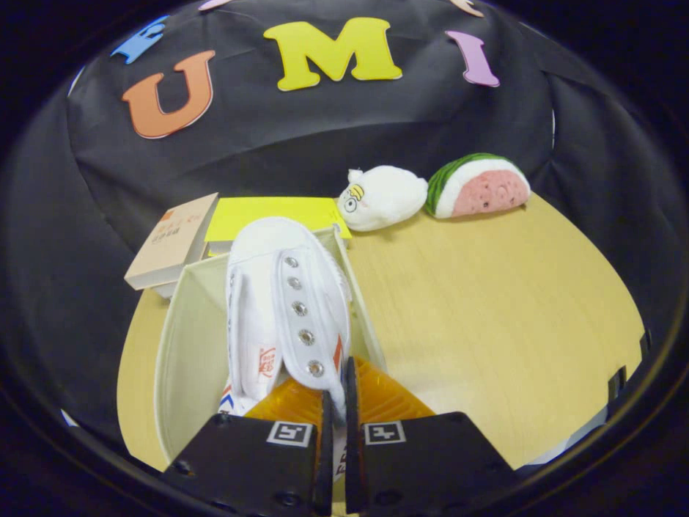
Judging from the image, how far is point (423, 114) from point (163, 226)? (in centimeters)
Approximately 77.6 cm

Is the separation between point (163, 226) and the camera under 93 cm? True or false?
True

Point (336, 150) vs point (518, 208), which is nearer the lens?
Point (518, 208)

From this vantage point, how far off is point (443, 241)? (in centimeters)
Approximately 43.6 cm

